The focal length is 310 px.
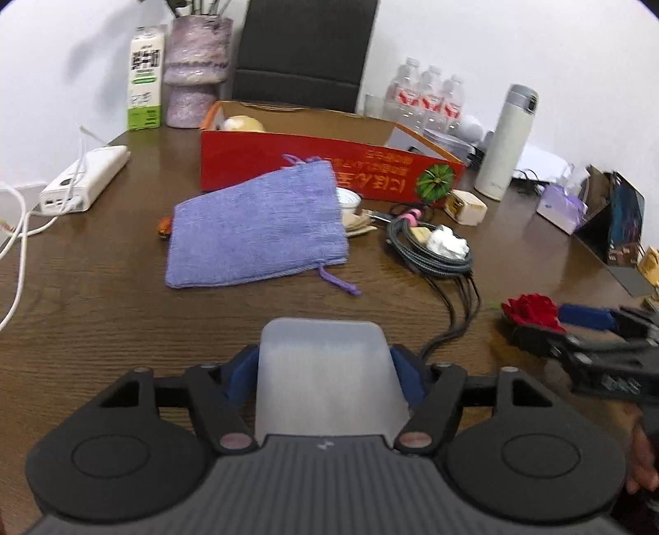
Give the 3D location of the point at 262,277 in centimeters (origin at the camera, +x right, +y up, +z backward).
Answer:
(-4.8, 0.0, -22.3)

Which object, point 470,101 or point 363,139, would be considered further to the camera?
point 470,101

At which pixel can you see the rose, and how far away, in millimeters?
[531,310], 208 millimeters

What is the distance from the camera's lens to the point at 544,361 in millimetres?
210

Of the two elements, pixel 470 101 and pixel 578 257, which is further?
pixel 470 101

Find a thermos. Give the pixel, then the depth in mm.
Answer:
(507, 144), 461 mm

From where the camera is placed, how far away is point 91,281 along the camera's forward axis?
0.18 meters

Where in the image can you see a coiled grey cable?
(432,255)

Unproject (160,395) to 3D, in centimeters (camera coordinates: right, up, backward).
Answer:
(-5.4, -3.8, -8.3)

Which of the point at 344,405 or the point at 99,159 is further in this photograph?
the point at 99,159

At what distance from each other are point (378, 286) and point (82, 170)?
359mm

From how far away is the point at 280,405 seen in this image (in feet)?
0.36

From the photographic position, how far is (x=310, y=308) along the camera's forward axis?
0.21m

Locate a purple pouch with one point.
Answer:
[257,230]

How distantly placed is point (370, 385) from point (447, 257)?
0.583ft

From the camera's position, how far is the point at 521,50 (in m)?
0.59

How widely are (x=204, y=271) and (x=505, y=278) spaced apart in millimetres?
301

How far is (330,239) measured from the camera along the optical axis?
23.4 cm

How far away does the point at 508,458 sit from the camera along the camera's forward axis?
47 millimetres

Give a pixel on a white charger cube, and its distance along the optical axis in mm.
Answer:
(465, 205), 357 mm

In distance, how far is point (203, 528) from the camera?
34mm

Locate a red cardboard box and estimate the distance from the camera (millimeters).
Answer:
(309, 147), 305 millimeters

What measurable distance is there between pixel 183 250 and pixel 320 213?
0.11 meters
